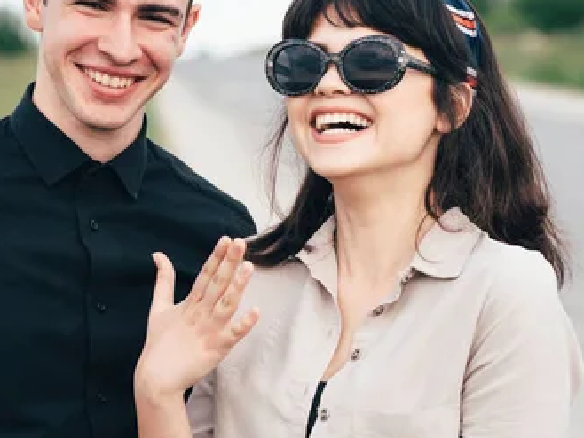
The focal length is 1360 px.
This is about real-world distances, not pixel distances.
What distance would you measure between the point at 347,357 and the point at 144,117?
798 mm

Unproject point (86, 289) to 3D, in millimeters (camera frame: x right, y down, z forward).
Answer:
(-416, 144, 2739)

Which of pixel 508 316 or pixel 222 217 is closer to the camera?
pixel 508 316

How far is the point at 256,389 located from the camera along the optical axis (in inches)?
102

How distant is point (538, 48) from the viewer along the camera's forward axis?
118 feet

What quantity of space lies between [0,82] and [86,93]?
2125cm

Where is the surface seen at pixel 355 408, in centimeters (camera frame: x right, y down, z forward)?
(11, 34, 243)

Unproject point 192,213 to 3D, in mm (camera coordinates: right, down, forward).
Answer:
(-220, -12, 3006)

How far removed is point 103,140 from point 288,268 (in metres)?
0.48

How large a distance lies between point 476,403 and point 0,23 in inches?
1827

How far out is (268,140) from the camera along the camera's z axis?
3.24m

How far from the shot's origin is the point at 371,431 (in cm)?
242

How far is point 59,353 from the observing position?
106 inches

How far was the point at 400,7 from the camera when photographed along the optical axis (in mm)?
2599

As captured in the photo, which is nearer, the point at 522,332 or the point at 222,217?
the point at 522,332

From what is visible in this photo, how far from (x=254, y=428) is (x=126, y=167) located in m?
0.65

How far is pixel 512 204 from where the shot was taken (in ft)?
9.27

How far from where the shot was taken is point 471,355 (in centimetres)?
242

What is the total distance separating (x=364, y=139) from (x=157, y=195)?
0.57 m

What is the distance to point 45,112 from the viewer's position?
9.41ft
